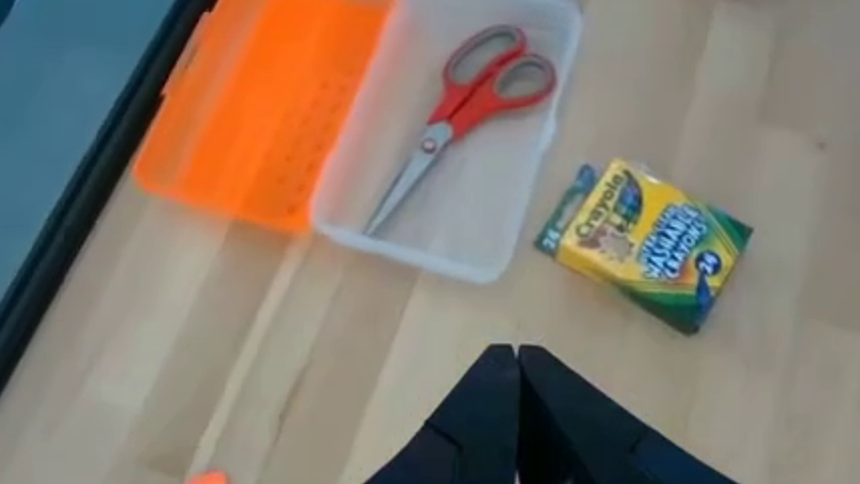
(1) how much the gripper must go left-right, up-down and front-back for touching the thin orange pencil at (211, 482)?
[1] left by 16 cm, up by 21 cm, forward by 24 cm [2] right by 16 cm, up by 21 cm, forward by 24 cm [3] right by 16 cm, down by 21 cm, forward by 24 cm [4] left by 16 cm, down by 21 cm, forward by 24 cm
Solution: [4]
(2) Gripper vs the red-handled scissors in the camera picture: move up or move down to point straight at it?
[1] down [2] up
Solution: [2]
(3) Which side of the fingers is the yellow-green crayon box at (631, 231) on, and how far over?
[1] right by 10 cm [2] left by 10 cm
Solution: [1]
(4) If we only count the gripper's forward direction, how far is the yellow-green crayon box from the fingertips?
[1] 29 cm [2] 18 cm
Solution: [1]
